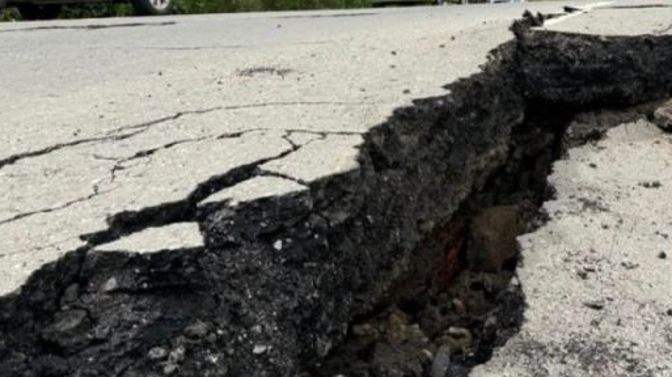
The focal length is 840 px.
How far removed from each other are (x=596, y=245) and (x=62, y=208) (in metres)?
1.67

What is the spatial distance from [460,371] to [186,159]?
1.05m

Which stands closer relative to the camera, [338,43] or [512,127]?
[512,127]

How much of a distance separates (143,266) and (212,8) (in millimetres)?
15458

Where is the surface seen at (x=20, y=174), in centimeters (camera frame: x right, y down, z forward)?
(-90, -4, 260)

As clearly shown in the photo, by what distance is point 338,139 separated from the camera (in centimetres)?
276

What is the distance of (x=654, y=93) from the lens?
14.4 ft

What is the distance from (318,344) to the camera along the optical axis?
2157mm

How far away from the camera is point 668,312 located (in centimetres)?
236

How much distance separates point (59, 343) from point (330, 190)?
2.84ft

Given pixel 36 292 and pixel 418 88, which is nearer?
pixel 36 292

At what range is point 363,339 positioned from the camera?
241 cm

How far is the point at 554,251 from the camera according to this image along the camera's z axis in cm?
275

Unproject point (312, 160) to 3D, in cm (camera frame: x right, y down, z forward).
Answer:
(-7, -9, 253)

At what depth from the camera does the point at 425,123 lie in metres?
3.18

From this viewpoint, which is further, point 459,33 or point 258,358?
point 459,33

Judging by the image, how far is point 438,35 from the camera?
5.39 metres

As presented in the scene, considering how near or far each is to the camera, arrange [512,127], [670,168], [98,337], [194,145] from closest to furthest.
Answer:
[98,337], [194,145], [670,168], [512,127]

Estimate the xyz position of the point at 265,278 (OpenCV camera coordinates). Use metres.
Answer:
(-0.16, 0.21, 2.06)

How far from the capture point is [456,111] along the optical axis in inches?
135

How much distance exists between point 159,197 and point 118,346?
57cm

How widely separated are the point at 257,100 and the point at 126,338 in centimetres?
186

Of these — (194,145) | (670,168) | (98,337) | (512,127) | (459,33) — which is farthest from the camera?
(459,33)
